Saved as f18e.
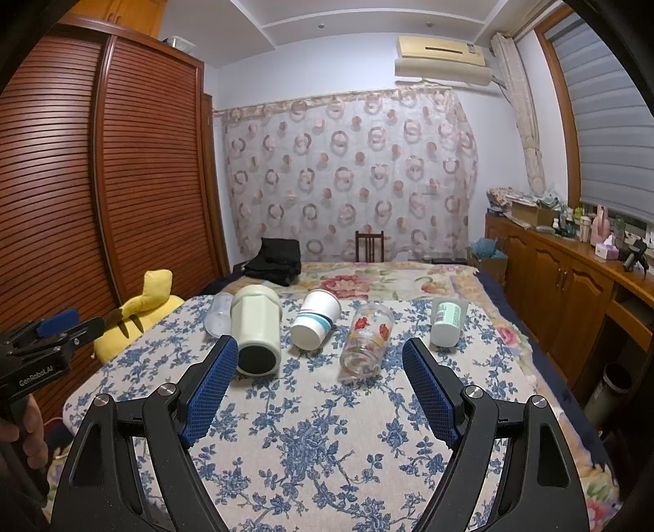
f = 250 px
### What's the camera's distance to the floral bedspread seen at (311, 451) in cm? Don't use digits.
Twenty-one centimetres.

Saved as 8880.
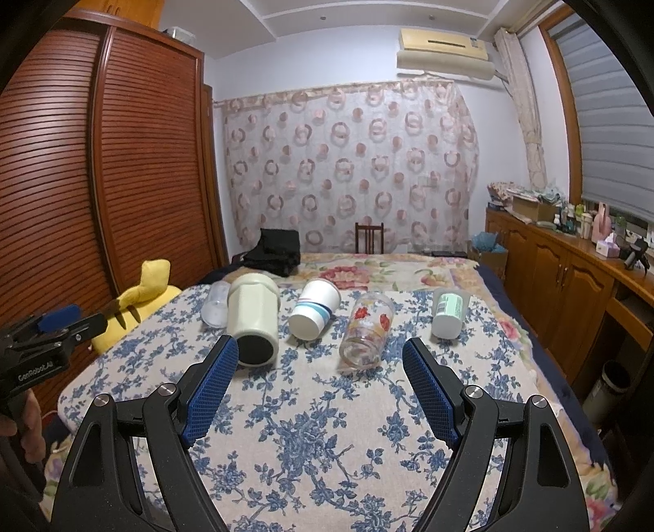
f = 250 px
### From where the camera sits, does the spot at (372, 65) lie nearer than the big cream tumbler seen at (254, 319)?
No.

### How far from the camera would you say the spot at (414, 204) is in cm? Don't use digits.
One hundred ninety-eight centimetres.

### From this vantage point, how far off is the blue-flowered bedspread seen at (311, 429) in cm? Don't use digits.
Twenty-two centimetres.

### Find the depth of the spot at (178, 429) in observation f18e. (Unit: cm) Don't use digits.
Six centimetres.

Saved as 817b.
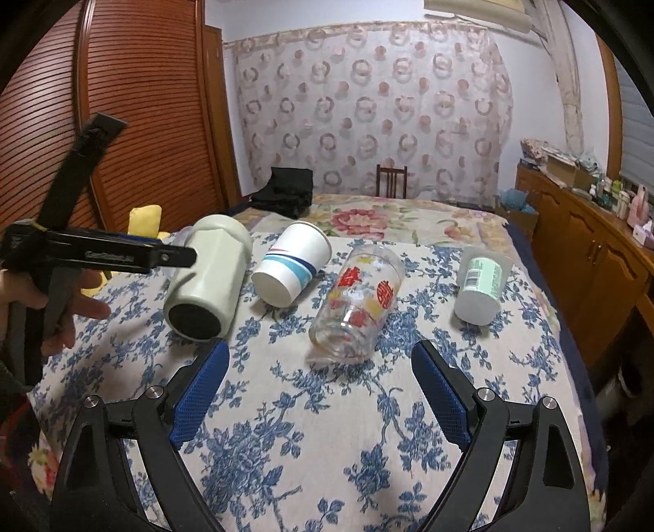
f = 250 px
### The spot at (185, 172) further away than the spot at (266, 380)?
Yes.

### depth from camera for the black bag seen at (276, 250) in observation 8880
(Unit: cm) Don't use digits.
One hundred thirty-seven centimetres.

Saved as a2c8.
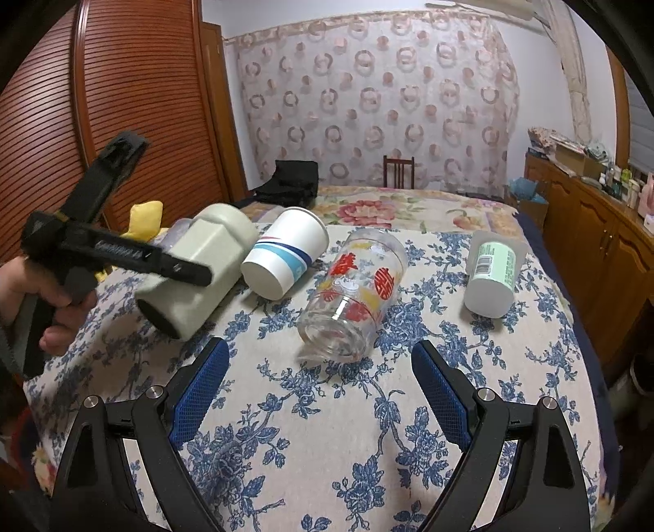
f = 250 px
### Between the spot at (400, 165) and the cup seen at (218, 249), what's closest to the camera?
The cup seen at (218, 249).

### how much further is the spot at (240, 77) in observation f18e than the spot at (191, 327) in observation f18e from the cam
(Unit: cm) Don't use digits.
One hundred forty centimetres.

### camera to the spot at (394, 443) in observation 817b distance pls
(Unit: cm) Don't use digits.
Fourteen centimetres.

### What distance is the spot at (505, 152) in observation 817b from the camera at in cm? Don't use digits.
One hundred forty-four centimetres.

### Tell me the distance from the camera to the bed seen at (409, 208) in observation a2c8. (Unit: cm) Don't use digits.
One hundred seven centimetres.

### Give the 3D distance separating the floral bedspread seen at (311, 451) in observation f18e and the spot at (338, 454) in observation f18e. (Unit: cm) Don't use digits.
Three centimetres.

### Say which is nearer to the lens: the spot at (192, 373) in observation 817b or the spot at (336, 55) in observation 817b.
The spot at (192, 373) in observation 817b.

